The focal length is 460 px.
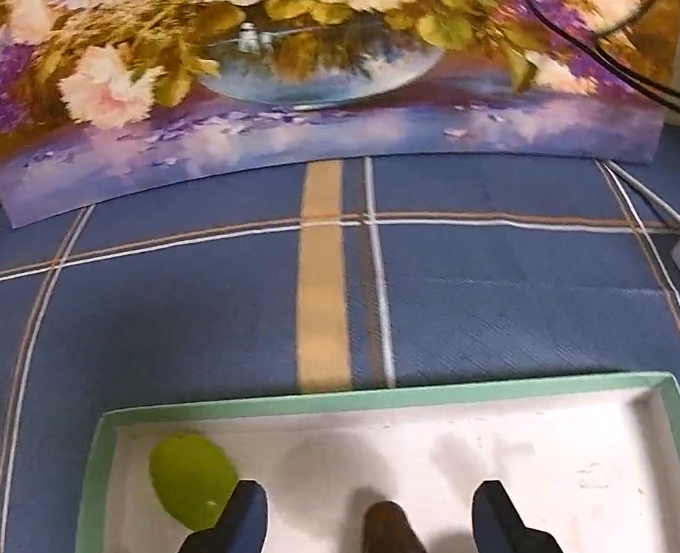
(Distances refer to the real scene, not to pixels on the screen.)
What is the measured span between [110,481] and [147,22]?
0.969 feet

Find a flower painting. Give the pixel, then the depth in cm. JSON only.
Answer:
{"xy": [294, 15], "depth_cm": 27.5}

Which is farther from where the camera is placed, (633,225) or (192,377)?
(633,225)

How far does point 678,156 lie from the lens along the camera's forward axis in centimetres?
34.7

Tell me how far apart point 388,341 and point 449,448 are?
0.064 metres

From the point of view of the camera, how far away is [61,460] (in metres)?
0.212

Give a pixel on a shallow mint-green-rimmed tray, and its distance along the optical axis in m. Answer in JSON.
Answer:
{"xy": [389, 394], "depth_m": 0.193}

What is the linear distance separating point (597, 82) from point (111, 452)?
0.405m

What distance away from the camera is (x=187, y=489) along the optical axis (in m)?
0.167

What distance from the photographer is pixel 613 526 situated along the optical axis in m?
0.162

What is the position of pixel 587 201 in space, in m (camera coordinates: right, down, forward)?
(0.181, -0.064, 0.302)

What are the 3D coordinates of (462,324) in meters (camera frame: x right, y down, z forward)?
(0.065, 0.025, 0.236)

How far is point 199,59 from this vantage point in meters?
0.290

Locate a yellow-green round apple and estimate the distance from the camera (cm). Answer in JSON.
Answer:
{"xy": [191, 479], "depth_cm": 16.9}

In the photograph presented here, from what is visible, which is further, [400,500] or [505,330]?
[505,330]

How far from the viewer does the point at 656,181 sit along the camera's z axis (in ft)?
1.046

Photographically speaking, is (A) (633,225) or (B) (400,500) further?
(A) (633,225)

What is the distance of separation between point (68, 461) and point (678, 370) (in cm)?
36.2

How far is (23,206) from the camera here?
13.74 inches

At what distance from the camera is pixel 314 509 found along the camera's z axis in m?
0.186
